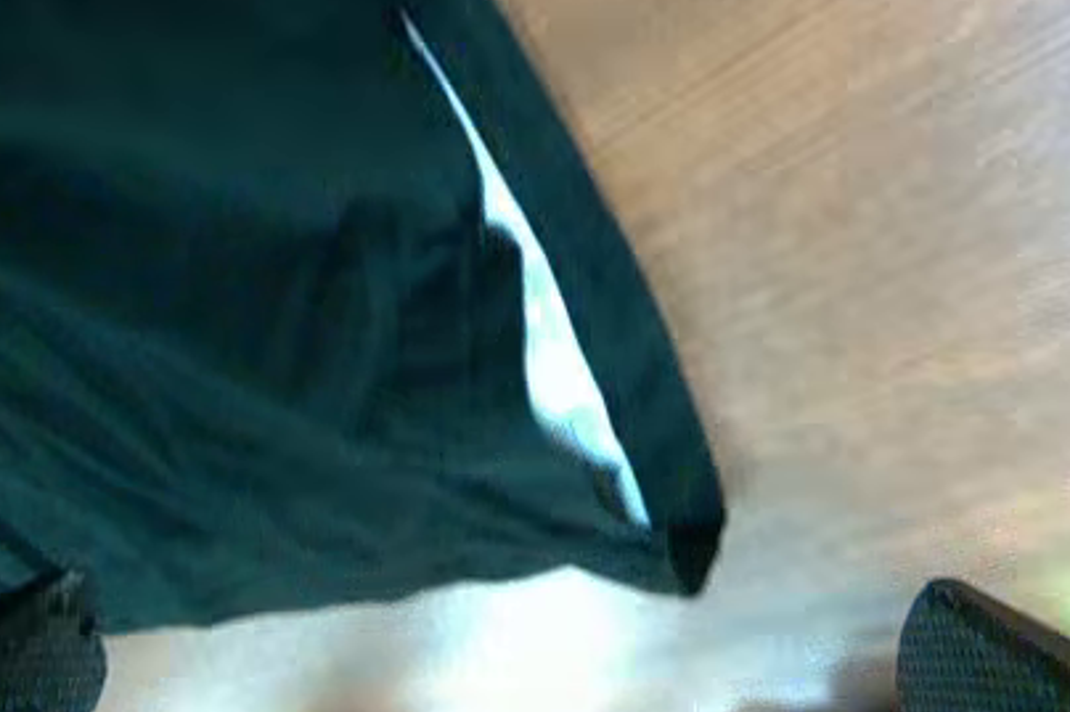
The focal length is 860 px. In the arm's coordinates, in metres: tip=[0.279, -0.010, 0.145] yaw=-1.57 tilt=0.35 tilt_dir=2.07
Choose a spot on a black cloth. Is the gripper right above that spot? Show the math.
Black cloth: pixel (94, 268)
Going straight down, the gripper lands at: (693, 117)
Gap right in the picture ≈ -0.207 m
Gap up in the picture ≈ -0.084 m
Picture right, in the arm's axes = (cos(yaw), sin(yaw)) = (cos(-1.57), sin(-1.57)) = (0.001, -1.000)
Picture up, in the arm's axes = (-sin(yaw), cos(yaw)) = (1.000, 0.001)
Move = gap right * picture right + gap up * picture up = -0.207 * (0.001, -1.000) + (-0.084) * (1.000, 0.001) = (-0.084, 0.207) m
New position = tip + move = (0.279, -0.010) + (-0.084, 0.207) = (0.195, 0.197) m
Length of the move = sqrt((-0.084)^2 + 0.207^2) = 0.223 m
Lined up (within 0.02 m)? 0.223 >= 0.02, so no
